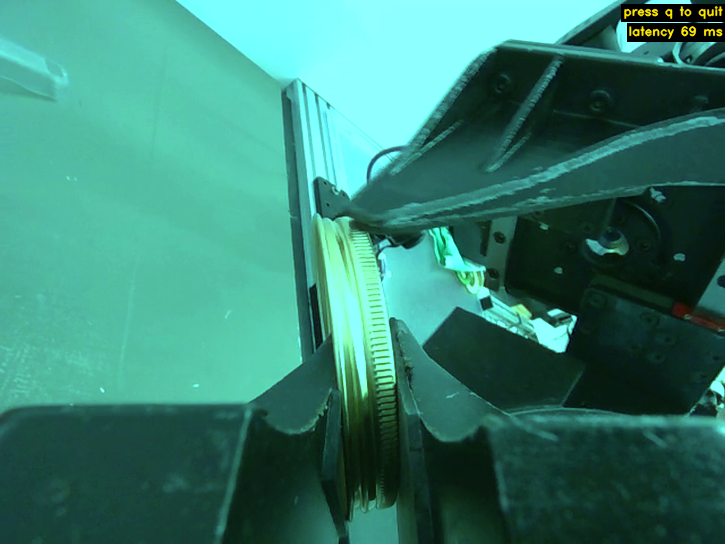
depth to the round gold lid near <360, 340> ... 92 mm
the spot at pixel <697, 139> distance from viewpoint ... 104 mm
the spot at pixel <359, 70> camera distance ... 740 mm
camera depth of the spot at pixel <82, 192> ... 349 mm
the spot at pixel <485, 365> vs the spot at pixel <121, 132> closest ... The spot at pixel <485, 365>
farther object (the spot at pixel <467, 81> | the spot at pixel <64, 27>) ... The spot at pixel <64, 27>
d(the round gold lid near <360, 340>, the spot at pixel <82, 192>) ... 351 mm
